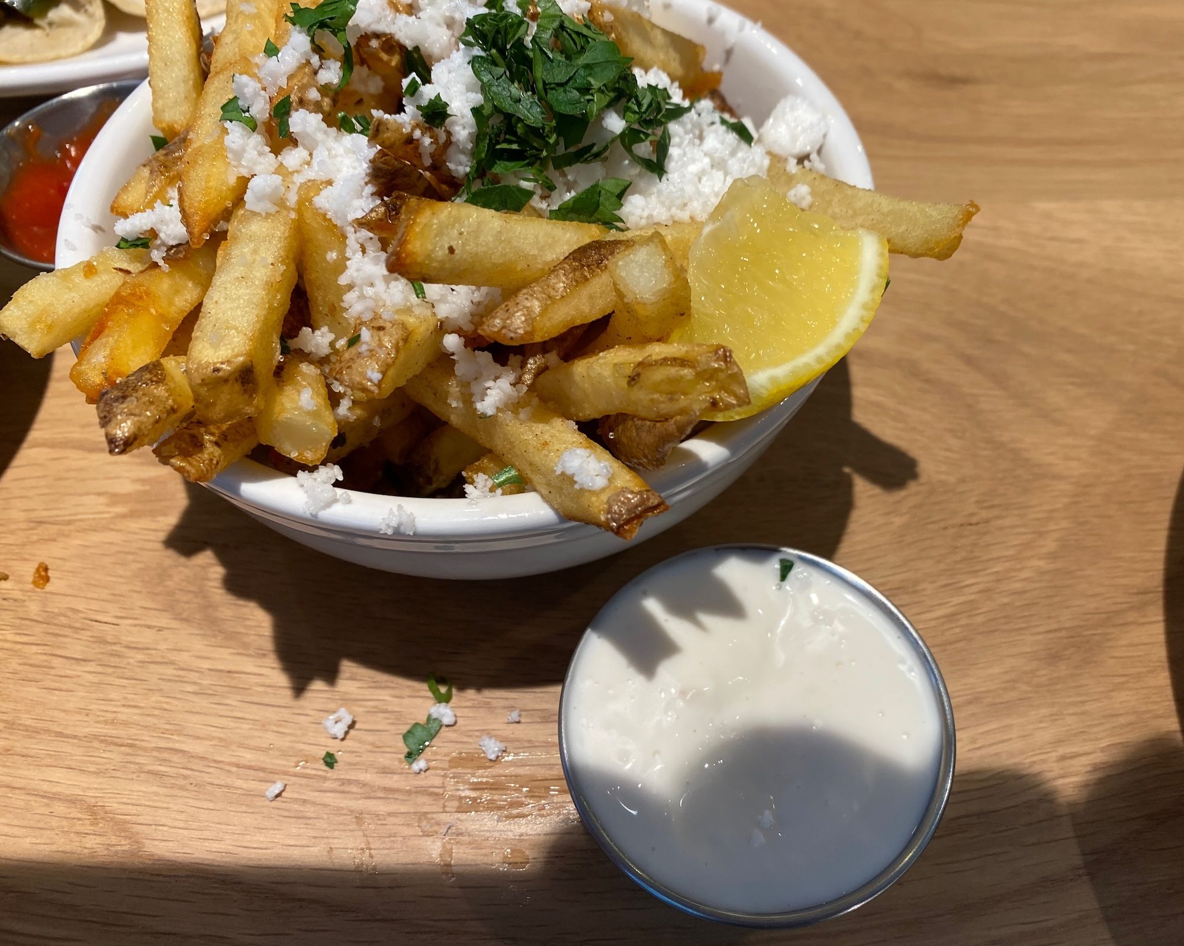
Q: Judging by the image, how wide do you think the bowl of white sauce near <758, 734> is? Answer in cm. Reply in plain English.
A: 6.6 cm
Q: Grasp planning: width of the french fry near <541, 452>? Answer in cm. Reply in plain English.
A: Maybe 1.0 cm.
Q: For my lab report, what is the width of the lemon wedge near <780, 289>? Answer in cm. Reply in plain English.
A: Close to 3.2 cm.
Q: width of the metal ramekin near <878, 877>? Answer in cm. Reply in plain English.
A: roughly 6.5 cm
